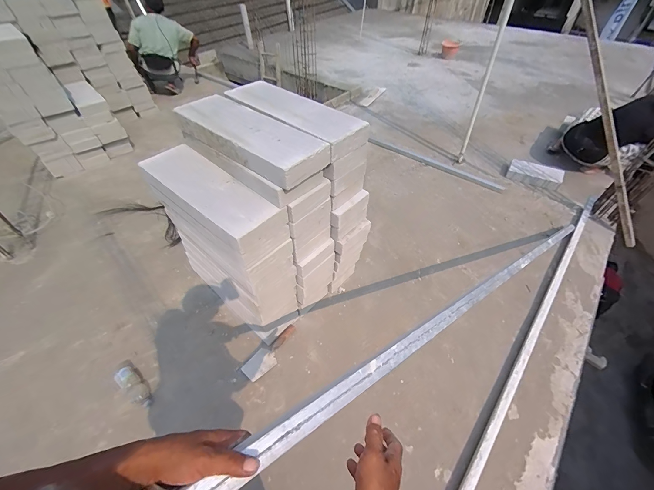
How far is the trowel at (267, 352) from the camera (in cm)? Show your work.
Edge pixels: (241, 372), (295, 328)
Physical span ≈ 32.4 cm
Span in the image = √((295 - 241)² + (372 - 328)²) = 70 px
Focal length ≈ 290 px
Distance from the camera = focal length × physical span / span in the image = 290 × 32.4 / 70 = 134.2 cm
